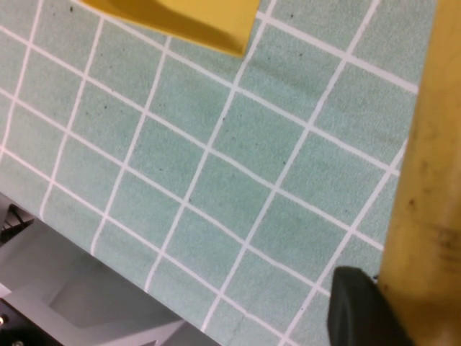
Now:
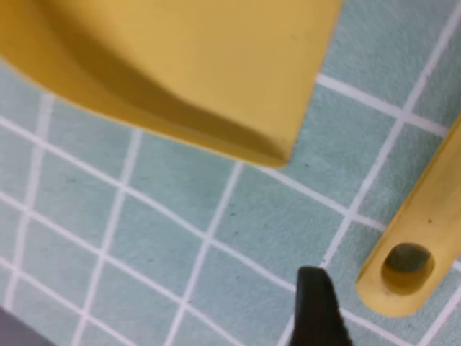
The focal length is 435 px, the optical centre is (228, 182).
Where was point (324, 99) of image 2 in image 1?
[294, 45]
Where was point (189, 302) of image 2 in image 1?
[188, 201]
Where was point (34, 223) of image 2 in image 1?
[71, 141]
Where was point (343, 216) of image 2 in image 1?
[302, 130]
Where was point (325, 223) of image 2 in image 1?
[290, 136]
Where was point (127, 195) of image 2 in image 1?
[147, 118]
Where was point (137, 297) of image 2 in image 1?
[148, 199]
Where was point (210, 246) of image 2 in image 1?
[209, 154]
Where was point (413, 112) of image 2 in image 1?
[353, 54]
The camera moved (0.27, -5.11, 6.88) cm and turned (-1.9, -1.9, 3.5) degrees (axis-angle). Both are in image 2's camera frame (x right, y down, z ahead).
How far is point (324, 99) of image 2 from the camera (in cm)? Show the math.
In image 1: (294, 45)
Lens distortion: small
With the camera's turn undone = (294, 45) rotated by (1.9, 1.9, -3.5) degrees = (301, 24)
Parallax in y = 24 - 99 = -75 px
Pixels from centre = 24 - 182 = -158 px
Depth = (focal length * move down - pixels from centre * move ahead) / parallax = (435 * (-5.11) - (-158) * 6.88) / (-75) = (-2222.85 - (-1087.04)) / (-75) = -1135.81 / (-75) = 15.1 cm
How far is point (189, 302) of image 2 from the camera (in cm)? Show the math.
In image 1: (188, 201)
Lens distortion: small
With the camera's turn undone = (188, 201) rotated by (1.9, 1.9, -3.5) degrees = (203, 188)
Parallax in y = 188 - 302 = -114 px
Pixels from centre = 188 - 182 = 6 px
Depth = (focal length * move down - pixels from centre * move ahead) / parallax = (435 * (-5.11) - 6 * 6.88) / (-114) = (-2222.85 - 41.28) / (-114) = -2264.13 / (-114) = 19.9 cm
